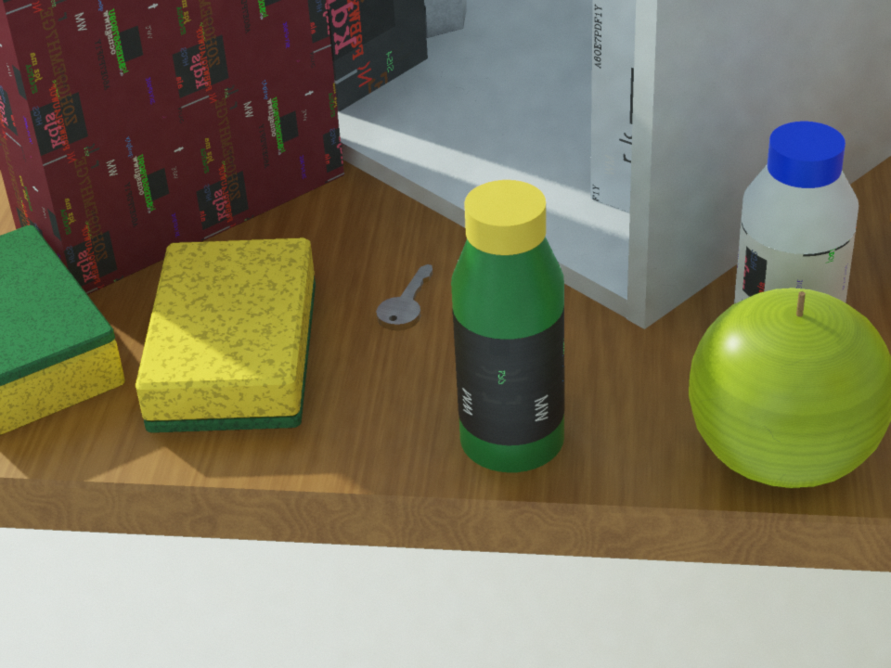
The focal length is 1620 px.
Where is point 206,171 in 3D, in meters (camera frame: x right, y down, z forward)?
(-0.113, -0.077, 0.766)

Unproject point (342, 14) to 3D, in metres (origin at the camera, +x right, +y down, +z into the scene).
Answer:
(-0.053, -0.163, 0.824)

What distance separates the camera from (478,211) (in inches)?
23.26

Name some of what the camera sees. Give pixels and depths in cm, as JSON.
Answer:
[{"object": "sponge", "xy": [228, 337], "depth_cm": 68.5}, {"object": "key", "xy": [404, 305], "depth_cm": 73.4}]

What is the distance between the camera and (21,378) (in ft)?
2.211

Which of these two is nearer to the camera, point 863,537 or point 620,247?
point 863,537

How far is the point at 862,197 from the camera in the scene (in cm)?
78.9

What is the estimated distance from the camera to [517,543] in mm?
652

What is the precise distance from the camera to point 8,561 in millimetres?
1741

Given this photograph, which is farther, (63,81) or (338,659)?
(338,659)

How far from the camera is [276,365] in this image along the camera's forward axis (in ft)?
2.196

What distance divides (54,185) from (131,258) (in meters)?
0.062

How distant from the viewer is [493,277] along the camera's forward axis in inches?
23.50

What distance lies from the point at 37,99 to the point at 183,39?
0.239 ft

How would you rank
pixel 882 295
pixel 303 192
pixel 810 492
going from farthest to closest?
1. pixel 303 192
2. pixel 882 295
3. pixel 810 492

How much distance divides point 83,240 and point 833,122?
0.352m

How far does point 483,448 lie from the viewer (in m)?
0.649

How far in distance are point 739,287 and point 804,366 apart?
0.108 metres
